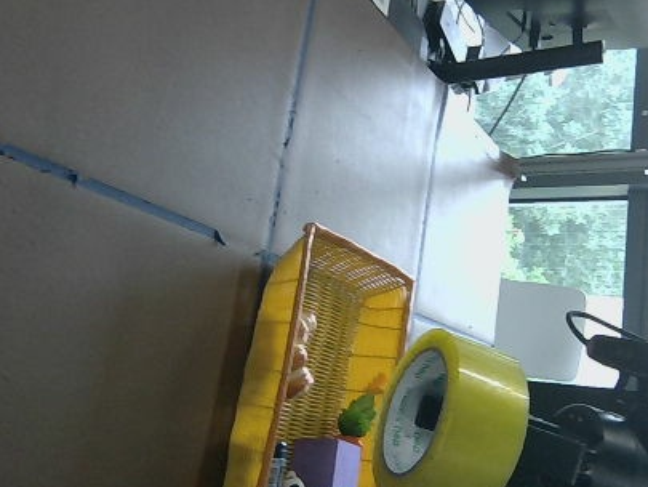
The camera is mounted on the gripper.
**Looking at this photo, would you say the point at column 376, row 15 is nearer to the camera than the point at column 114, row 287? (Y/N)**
N

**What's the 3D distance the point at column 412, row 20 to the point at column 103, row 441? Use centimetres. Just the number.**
72

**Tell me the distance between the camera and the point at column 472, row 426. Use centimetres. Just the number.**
47

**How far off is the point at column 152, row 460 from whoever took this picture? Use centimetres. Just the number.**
65

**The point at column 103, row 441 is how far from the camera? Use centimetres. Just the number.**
61

